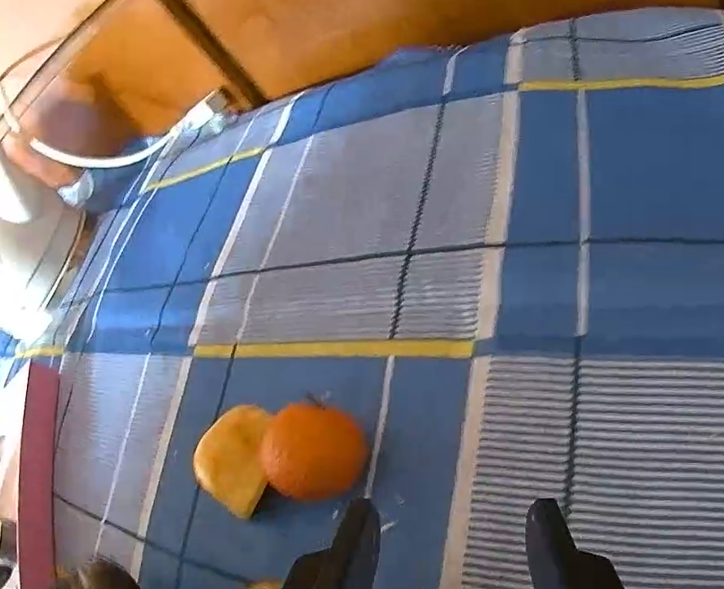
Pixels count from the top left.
I need to know which is nearer the camera, the spot at pixel <434, 168> or the spot at pixel <369, 52>.
Answer: the spot at pixel <434, 168>
Depth of the spot at pixel <607, 274> from the viewer?
Answer: 17.5 cm
Quick sanity check: the spot at pixel <469, 94> more than 20 cm out from the camera?
Answer: yep
The spot at pixel <488, 245> further away than the spot at pixel <527, 573>?
Answer: yep
At what distance from the camera does the spot at pixel <334, 232> appear?
Answer: 26.2 cm
Estimate the true distance between the spot at pixel <434, 168> and the spot at pixel <469, 94>.
Answer: 5.8 cm
